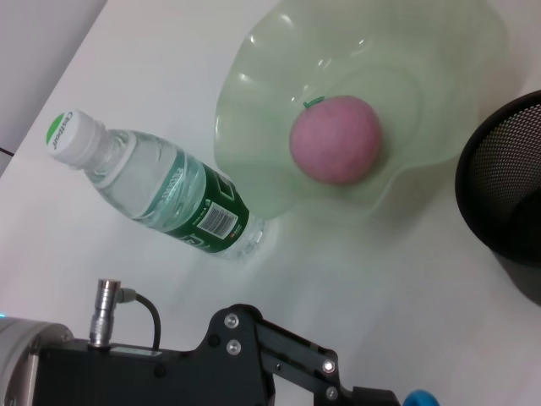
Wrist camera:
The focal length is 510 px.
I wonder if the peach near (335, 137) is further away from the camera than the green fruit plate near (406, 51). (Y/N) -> N.
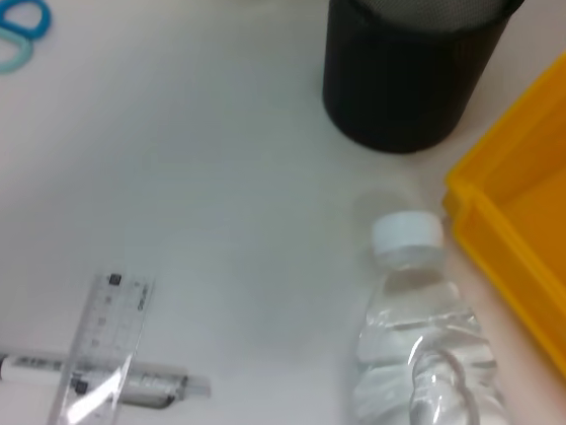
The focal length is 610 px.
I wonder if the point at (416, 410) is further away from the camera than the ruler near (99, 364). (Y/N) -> N.
